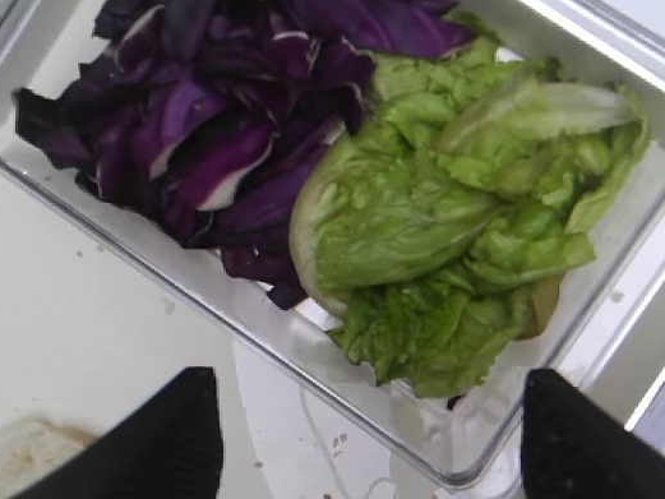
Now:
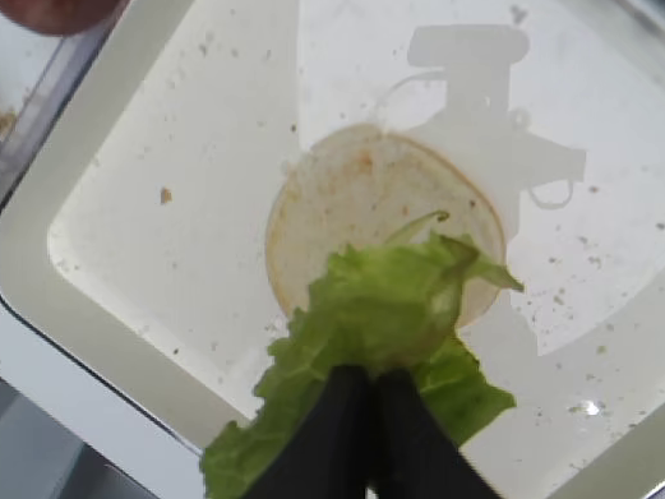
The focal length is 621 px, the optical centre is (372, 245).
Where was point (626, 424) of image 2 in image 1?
out of view
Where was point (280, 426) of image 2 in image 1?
moved
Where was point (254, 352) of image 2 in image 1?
out of view
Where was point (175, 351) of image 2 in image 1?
out of view
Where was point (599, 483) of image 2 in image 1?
out of view
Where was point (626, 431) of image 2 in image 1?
out of view
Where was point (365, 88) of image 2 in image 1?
[36, 385]
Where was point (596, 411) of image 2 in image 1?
out of view
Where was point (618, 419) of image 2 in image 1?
out of view
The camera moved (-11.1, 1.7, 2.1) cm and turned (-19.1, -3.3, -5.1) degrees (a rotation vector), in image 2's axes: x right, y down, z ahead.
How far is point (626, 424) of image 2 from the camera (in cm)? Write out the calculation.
In image 1: out of view, so can't triangulate
Depth ≈ 24.9 cm
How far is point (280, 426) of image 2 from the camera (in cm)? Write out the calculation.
In image 1: it moved, so can't triangulate
Depth ≈ 12.1 cm
